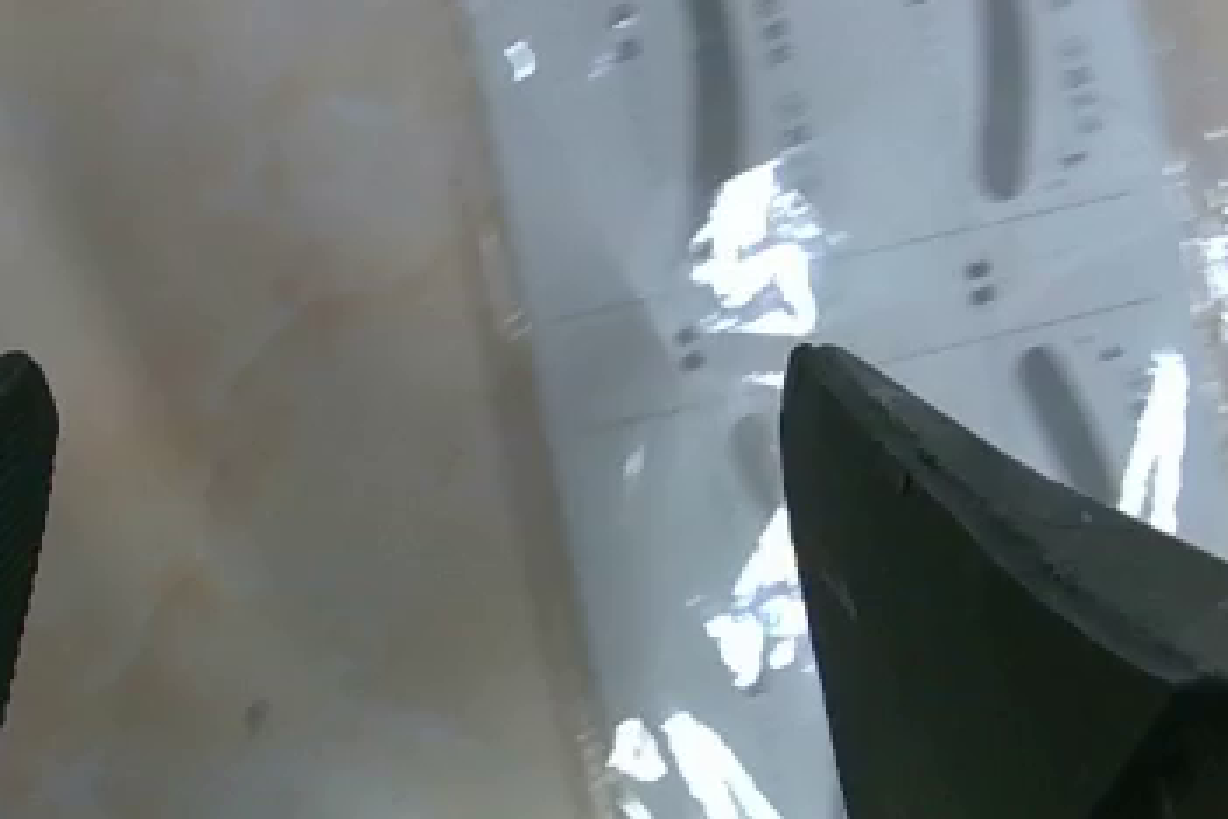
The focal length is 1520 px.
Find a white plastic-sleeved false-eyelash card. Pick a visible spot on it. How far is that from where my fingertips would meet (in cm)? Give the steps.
Where the fingertips would meet: pixel (416, 386), depth ≈ 14.9 cm
White plastic-sleeved false-eyelash card: pixel (837, 299), depth ≈ 17.6 cm
Ahead = object depth - fingertip depth = 17.6 - 14.9 = 2.7 cm
Right of the fingertips ≈ 4.9 cm
Down from the fingertips ≈ -0.7 cm
Straight-line distance = sqrt(ahead^2 + right^2 + down^2) = sqrt(2.7^2 + 4.9^2 + (-0.7)^2) = 5.6 cm
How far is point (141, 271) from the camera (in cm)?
16.6
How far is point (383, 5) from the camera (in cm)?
17.0
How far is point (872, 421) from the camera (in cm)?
12.2
